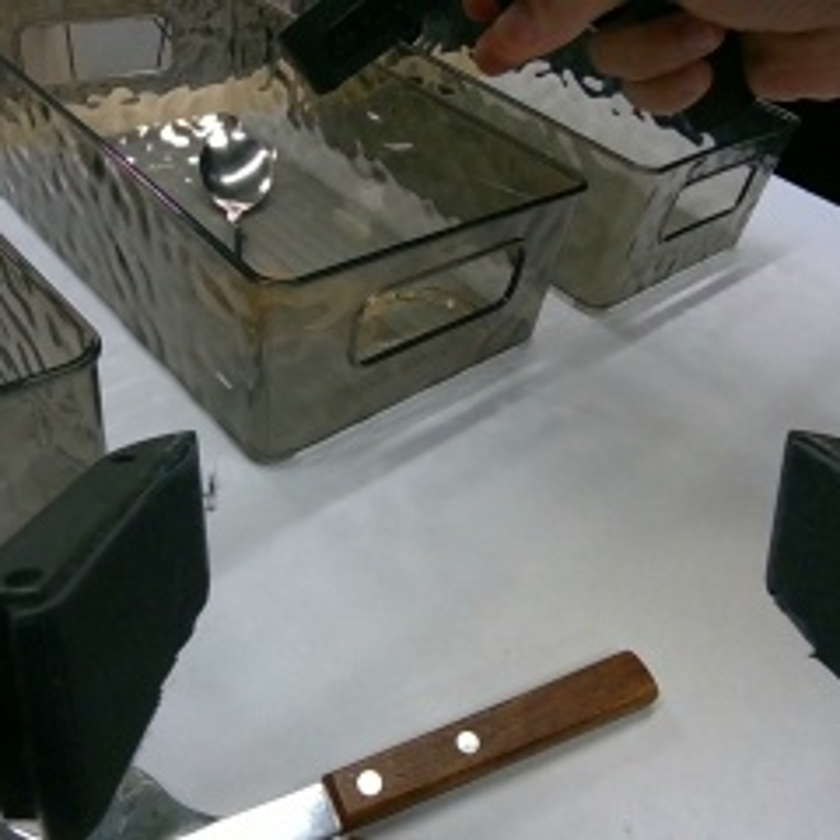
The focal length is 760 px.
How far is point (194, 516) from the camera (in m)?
0.091
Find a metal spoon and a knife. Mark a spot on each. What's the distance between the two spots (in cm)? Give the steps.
Metal spoon: at (236, 159), depth ≈ 37.5 cm
Knife: at (449, 757), depth ≈ 19.0 cm
Offset in the image plane ≈ 23.6 cm
Depth offset = 37.5 − 19.0 = 18.5 cm
Total distance = √(offset in the image plane² + depth offset²) = √(23.6² + 18.5²) = 30.0 cm
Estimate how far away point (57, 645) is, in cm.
6.2
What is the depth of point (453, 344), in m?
0.298
